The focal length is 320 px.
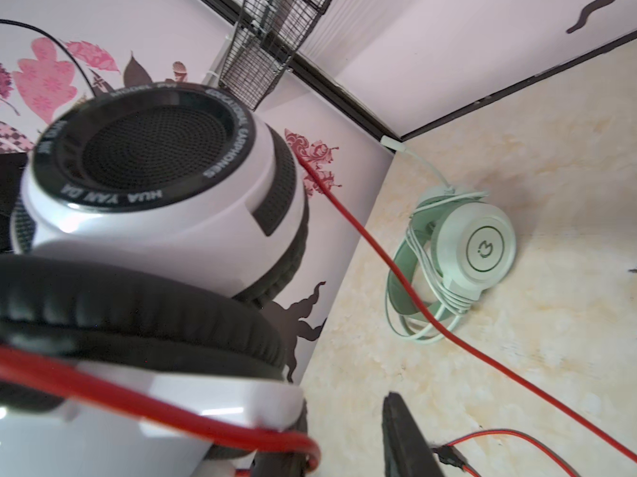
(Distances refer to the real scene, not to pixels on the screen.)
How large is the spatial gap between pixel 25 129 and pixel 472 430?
2.687ft

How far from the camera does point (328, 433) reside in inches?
21.80

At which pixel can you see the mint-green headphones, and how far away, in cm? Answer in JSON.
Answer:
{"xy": [479, 249], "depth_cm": 36.0}

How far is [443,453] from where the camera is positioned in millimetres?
350

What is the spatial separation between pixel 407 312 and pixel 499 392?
159 millimetres

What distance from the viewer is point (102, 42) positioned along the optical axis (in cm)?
64.0

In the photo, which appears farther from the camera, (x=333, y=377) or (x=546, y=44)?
(x=333, y=377)

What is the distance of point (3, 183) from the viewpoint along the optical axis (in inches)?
9.75

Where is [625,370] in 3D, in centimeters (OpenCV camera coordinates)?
(25.5, 10.2, 24.9)

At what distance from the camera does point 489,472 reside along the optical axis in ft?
1.012

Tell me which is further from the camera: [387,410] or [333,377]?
[333,377]

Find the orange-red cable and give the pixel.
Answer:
(511, 374)

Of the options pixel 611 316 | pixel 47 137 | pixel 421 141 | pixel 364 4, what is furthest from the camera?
pixel 421 141

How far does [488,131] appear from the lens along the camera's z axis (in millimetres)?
525

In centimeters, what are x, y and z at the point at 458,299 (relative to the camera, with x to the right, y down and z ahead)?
(16.7, 6.7, 37.2)

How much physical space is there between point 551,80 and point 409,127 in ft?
1.221

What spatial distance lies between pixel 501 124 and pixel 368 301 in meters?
0.375

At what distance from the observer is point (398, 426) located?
0.077m

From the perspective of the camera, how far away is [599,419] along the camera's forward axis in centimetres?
25.1
